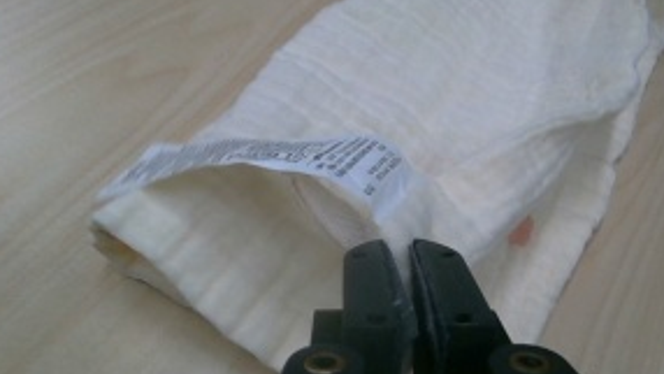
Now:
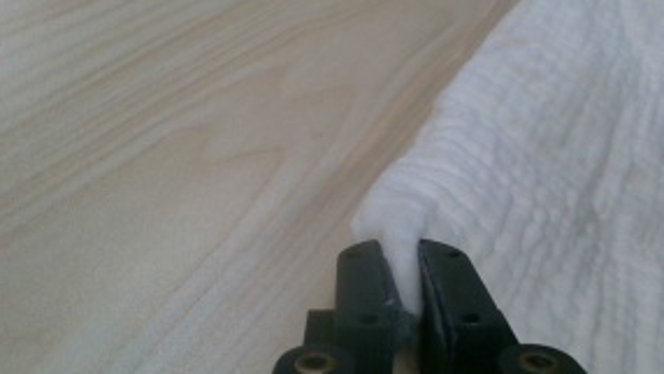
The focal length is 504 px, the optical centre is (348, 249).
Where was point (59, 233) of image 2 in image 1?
[14, 130]
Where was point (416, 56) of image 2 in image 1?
out of view
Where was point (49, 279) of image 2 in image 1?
[6, 157]
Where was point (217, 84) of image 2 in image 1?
[138, 30]
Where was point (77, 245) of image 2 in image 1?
[27, 136]
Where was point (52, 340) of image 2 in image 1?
[7, 193]
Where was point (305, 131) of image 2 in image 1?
[208, 54]
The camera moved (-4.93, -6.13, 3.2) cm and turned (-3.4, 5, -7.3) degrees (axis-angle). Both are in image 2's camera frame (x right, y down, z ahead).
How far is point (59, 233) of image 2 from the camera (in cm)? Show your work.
Same point in image 1: (14, 130)
Lens distortion: small
Without the rotation = (14, 130) rotated by (3.4, -5, 7.3) degrees = (-39, 41)
Shift in y = 41 - 233 = -192 px
Pixels from centre = 41 - 249 = -208 px
Depth = (focal length × move down - pixels from centre × move ahead) / shift = (504 × (-6.13) - (-208) × 3.2) / (-192) = (-3089.52 - (-665.6)) / (-192) = -2423.92 / (-192) = 12.6 cm
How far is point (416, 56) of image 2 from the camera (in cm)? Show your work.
Same point in image 1: out of view, so can't triangulate
Depth by eye ≈ 19.7 cm
